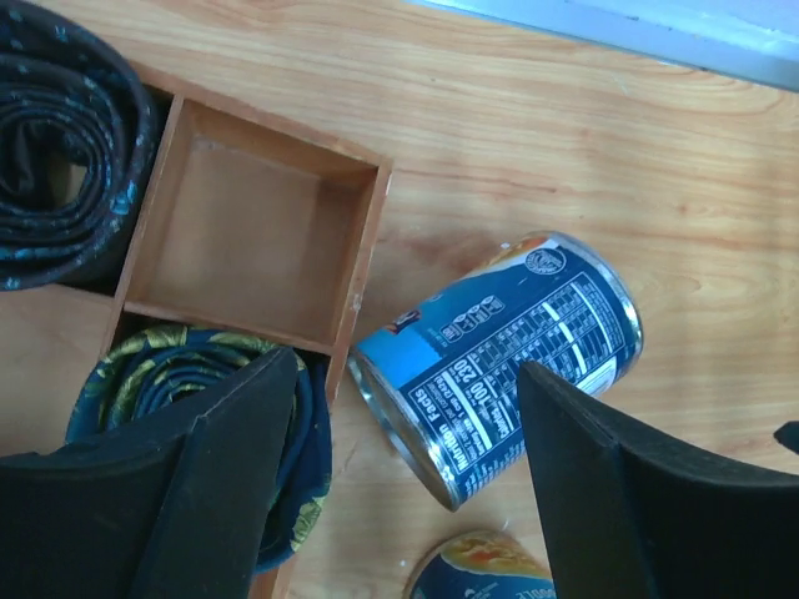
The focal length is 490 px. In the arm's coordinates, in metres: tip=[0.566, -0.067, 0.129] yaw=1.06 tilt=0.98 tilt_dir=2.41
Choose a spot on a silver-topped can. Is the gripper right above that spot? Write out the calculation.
Silver-topped can: pixel (547, 302)
Where the gripper would land: (368, 357)
Offset right in the picture: about 0.071 m
Offset up in the picture: about 0.025 m
Picture right, in the arm's axes = (cos(yaw), sin(yaw)) = (cos(1.06), sin(1.06)) = (0.489, 0.872)
Picture up, in the arm's axes = (-sin(yaw), cos(yaw)) = (-0.872, 0.489)
Move = offset right * picture right + offset up * picture up = 0.071 * (0.489, 0.872) + 0.025 * (-0.872, 0.489) = (0.013, 0.074) m
Goal = tip + move = (0.566, -0.067) + (0.013, 0.074) = (0.579, 0.007) m
Length of the move = sqrt(0.013^2 + 0.074^2) = 0.075 m
Lined up (within 0.02 m)? 0.075 >= 0.02, so no
